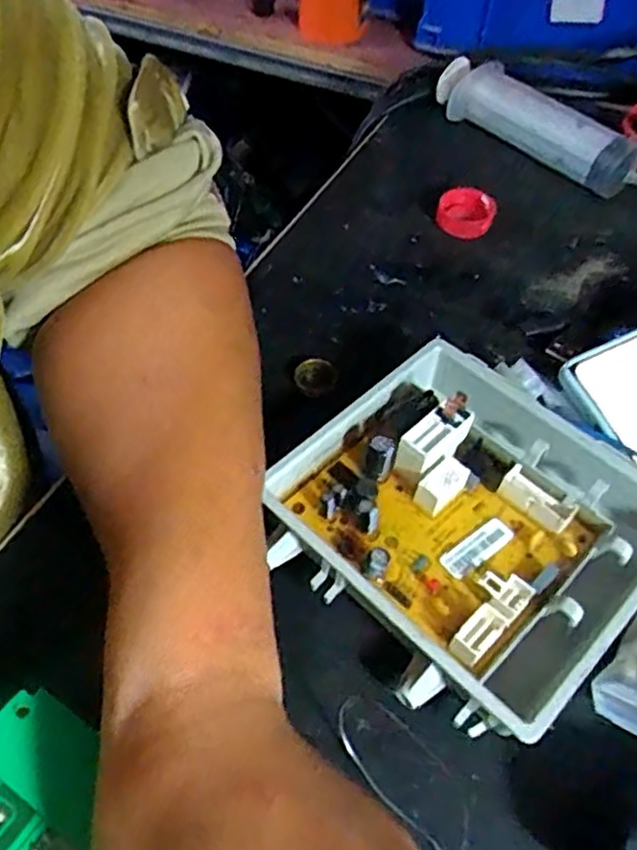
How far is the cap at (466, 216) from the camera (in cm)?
37.8
